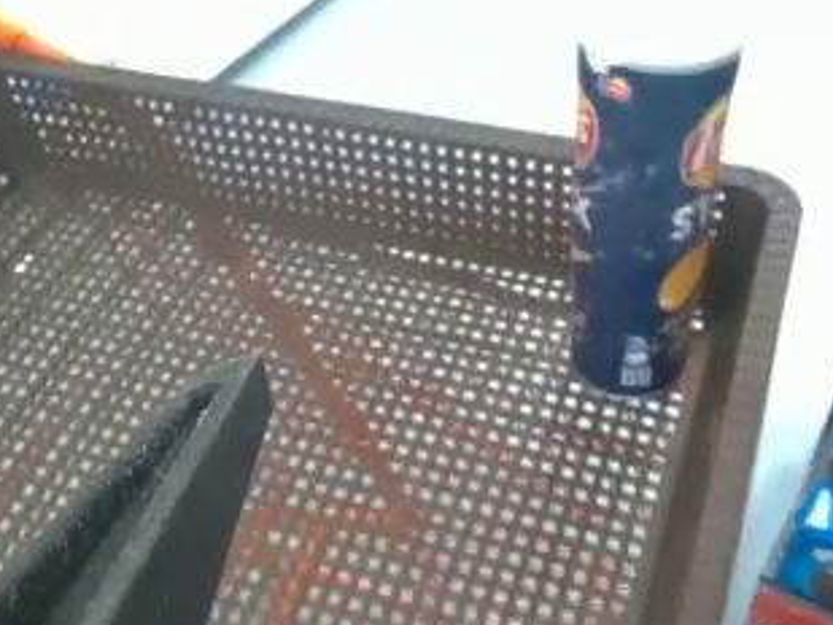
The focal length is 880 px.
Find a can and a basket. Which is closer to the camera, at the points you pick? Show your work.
Can: at (642, 219), depth: about 37.8 cm
Basket: at (84, 354), depth: about 51.5 cm
Compare the depths: 37.8 < 51.5
Answer: can
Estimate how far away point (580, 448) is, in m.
0.467
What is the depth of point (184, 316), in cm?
53.0
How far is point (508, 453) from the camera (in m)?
0.468
